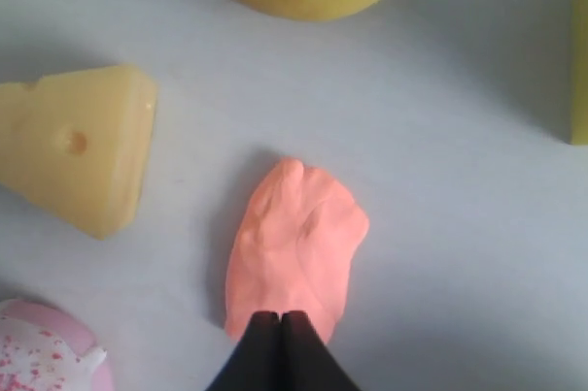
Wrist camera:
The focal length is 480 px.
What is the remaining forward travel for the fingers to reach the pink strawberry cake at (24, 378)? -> To be level with the pink strawberry cake at (24, 378), the gripper must still advance 23 mm.
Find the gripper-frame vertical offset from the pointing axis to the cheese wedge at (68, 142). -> The TCP, moving up or down in the tool frame to center on the cheese wedge at (68, 142), needs to go 42 mm up.
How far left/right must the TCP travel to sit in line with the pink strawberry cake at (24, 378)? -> The TCP must translate sideways to align with the pink strawberry cake at (24, 378), by 79 mm left.
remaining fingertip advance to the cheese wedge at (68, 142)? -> Measured along the approach axis, the fingertips are short of the cheese wedge at (68, 142) by 48 mm.
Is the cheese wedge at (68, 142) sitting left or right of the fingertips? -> Relative to my fingers, the cheese wedge at (68, 142) is on my left.
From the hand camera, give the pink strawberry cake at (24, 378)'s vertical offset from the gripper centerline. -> Looking through the wrist camera, the vertical separation between the gripper's forward line and the pink strawberry cake at (24, 378) is 27 mm down.
